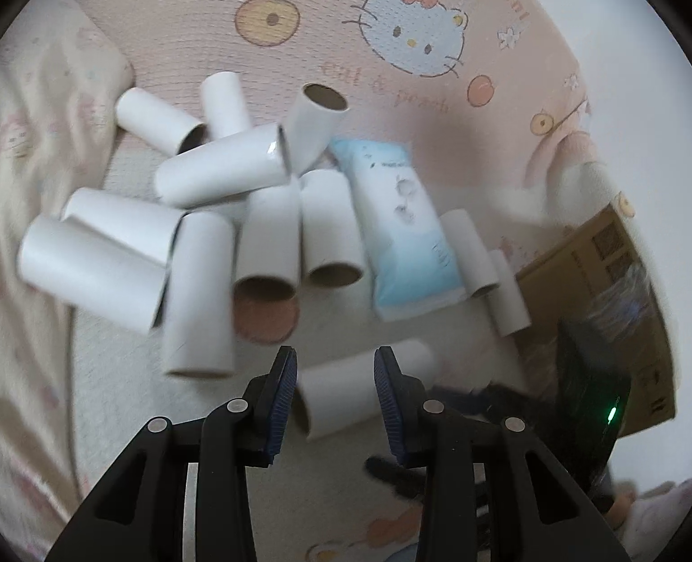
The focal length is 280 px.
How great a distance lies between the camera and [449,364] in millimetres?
242

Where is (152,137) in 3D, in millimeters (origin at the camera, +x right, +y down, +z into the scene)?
(-180, -134, 187)

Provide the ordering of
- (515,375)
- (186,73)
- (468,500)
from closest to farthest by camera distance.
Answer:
(468,500) < (186,73) < (515,375)

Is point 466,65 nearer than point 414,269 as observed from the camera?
No

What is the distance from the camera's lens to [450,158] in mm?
403

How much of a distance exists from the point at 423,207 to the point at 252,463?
0.807 ft

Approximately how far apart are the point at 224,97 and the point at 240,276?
0.560ft

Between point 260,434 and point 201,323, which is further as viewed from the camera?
point 201,323

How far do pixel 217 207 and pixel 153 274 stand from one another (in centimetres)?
8.0

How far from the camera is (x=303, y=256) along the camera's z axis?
19.9cm

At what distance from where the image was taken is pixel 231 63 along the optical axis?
7.95 inches

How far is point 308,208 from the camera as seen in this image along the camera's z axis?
0.211 m

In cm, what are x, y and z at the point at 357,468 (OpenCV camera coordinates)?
(0.9, 13.3, 16.5)

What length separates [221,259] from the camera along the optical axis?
15.6cm

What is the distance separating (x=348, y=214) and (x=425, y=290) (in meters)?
0.091

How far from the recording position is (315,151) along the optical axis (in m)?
0.217

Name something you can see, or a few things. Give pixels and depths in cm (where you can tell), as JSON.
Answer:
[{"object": "blue tissue pack", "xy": [408, 236], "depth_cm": 23.4}, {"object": "cardboard box", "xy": [615, 299]}]

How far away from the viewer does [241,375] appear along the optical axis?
0.163 metres
